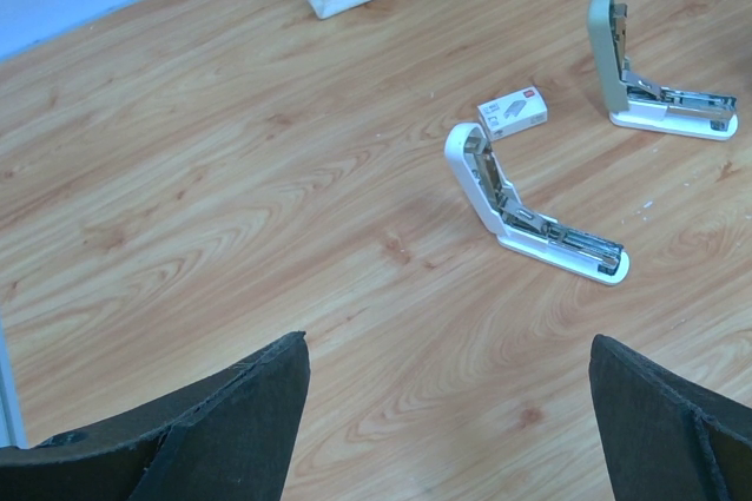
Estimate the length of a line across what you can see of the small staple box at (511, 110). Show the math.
True span: about 3.4 cm
Edge pixels: (506, 95), (519, 130)
Apparent span = sqrt((519 - 506)^2 + (130 - 95)^2) = 37 px
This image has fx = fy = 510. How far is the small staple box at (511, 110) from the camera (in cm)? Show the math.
Distance = focal length * true span / apparent span = 510 * 3.4 / 37 = 46.9 cm
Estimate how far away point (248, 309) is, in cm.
41.3
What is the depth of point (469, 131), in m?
0.32
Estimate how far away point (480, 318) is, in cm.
39.5
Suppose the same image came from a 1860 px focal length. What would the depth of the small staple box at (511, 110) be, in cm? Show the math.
Distance = focal length * true span / apparent span = 1860 * 3.4 / 37 = 170.9 cm
